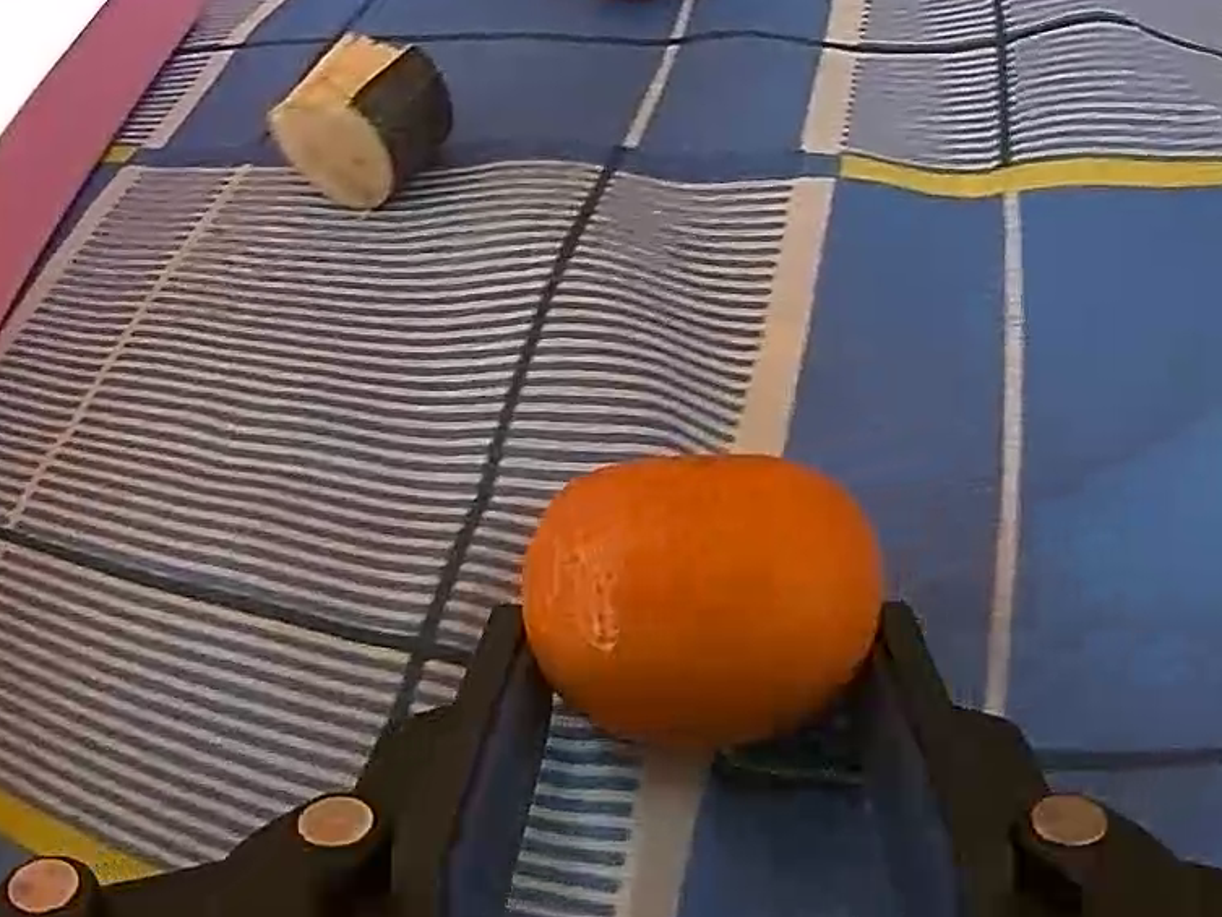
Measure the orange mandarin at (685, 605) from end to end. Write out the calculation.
Actual size ~ 4.0 cm
Edge pixels: (520, 605), (883, 605)
Size in pixels = 883 - 520 = 363 px
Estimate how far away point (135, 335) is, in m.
0.184
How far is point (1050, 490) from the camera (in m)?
0.138
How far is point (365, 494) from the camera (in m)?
0.152
